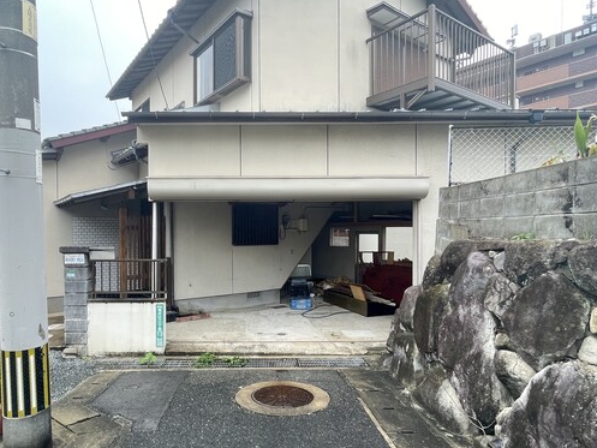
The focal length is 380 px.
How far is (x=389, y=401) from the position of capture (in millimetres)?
4536

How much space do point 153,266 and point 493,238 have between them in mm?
4949

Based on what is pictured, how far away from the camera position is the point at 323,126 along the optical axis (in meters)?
6.69

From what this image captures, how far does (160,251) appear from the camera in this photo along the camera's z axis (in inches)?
304

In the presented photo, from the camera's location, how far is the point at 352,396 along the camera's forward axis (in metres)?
4.59

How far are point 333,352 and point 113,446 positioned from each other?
361cm

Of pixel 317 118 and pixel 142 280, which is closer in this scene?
pixel 317 118

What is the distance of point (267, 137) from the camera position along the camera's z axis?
6.59m

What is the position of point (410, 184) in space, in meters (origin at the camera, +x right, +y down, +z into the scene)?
(1.87, -0.67, 6.83)

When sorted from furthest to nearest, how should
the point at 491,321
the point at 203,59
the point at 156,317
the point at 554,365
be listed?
the point at 203,59 > the point at 156,317 > the point at 491,321 > the point at 554,365

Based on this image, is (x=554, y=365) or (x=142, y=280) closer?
(x=554, y=365)

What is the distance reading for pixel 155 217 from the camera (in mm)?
7089

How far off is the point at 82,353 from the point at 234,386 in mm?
2701

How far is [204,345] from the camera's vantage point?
6.06m

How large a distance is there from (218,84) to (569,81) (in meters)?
34.0

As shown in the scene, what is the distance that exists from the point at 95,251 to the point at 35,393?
13.4ft

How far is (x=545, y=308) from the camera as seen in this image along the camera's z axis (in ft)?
10.5

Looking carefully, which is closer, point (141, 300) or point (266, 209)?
point (141, 300)

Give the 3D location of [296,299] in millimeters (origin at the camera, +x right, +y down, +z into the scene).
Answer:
(-113, 1867, 9254)

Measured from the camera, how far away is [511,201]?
13.7ft

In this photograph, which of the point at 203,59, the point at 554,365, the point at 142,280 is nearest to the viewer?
the point at 554,365

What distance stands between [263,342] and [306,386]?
5.31 feet

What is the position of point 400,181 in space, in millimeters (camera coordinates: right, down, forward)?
(1704, -713, 6790)
